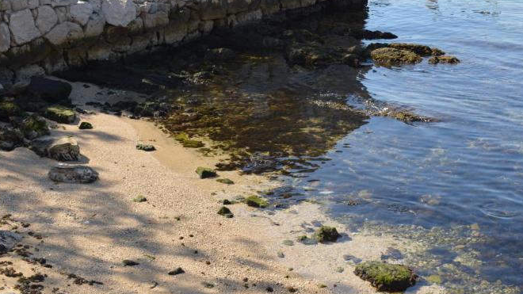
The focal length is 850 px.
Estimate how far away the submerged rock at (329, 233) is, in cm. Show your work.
Opposite edges: (315, 235), (341, 235)
Real size ≈ 25.9 cm
Size in the image = 341 - 315 = 26 px
Distance = focal length * real size / size in the image = 850 * 25.9 / 26 = 846.7 cm
